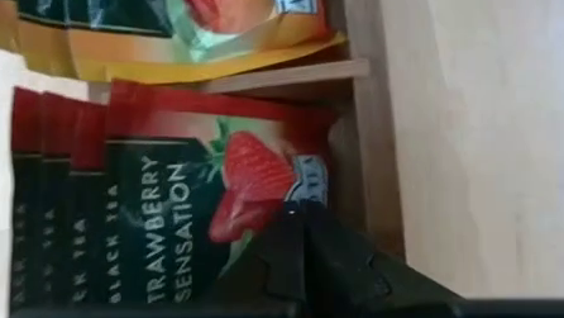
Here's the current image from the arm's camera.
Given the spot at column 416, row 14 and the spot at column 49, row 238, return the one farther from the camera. the spot at column 416, row 14
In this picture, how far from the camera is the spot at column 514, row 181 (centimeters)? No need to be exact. 13 cm
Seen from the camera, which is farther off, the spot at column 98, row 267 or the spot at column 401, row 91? the spot at column 401, row 91
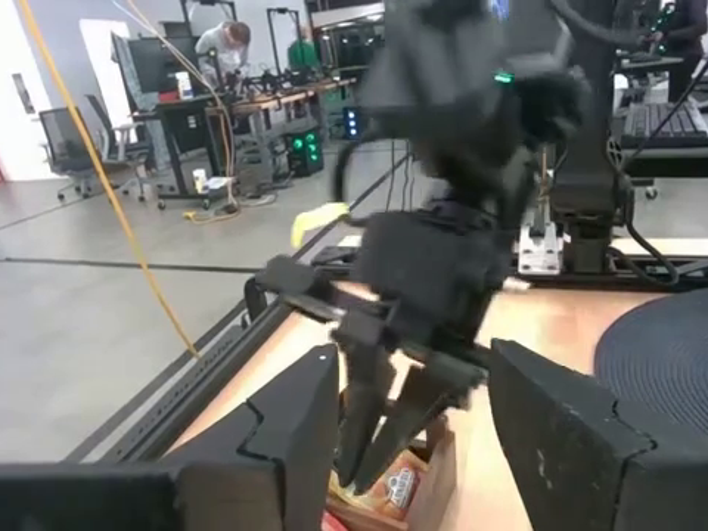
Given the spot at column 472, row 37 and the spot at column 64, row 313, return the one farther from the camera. the spot at column 64, row 313
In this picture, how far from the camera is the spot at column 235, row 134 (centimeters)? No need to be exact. 466 cm
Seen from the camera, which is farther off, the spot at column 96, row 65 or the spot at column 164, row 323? the spot at column 96, row 65
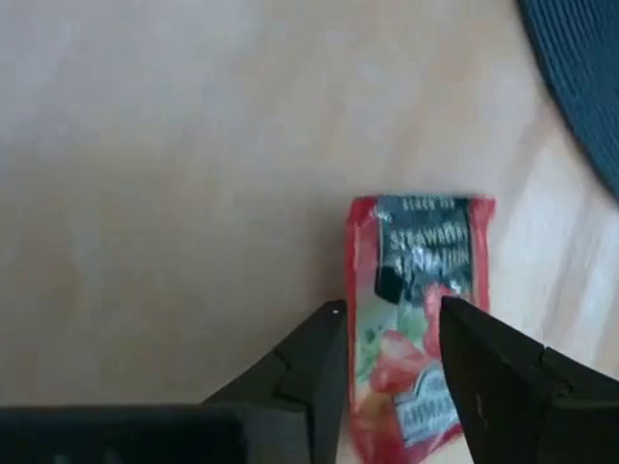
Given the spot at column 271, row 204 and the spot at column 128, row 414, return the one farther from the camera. the spot at column 271, row 204
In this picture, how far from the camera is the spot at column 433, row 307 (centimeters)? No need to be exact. 11 cm
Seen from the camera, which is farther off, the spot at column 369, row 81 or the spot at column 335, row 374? the spot at column 369, row 81
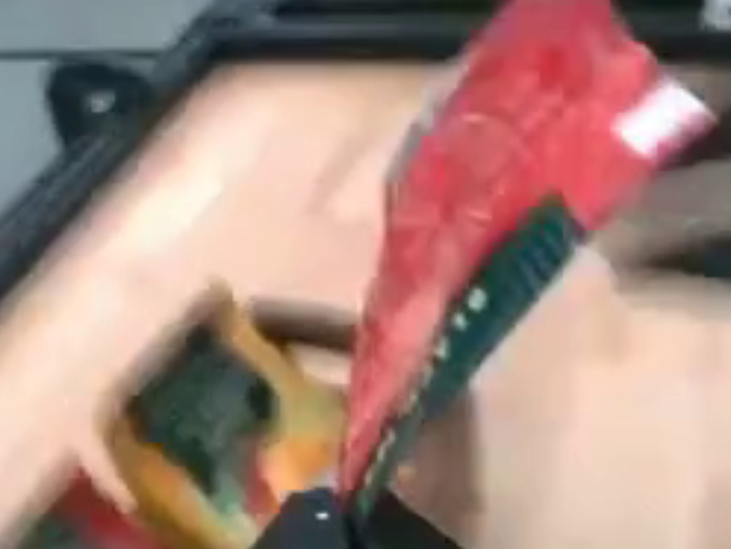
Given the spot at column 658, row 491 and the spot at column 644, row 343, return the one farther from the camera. the spot at column 644, row 343
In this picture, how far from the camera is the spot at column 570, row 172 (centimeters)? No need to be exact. 10 cm
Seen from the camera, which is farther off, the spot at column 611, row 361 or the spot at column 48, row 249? the spot at column 48, row 249
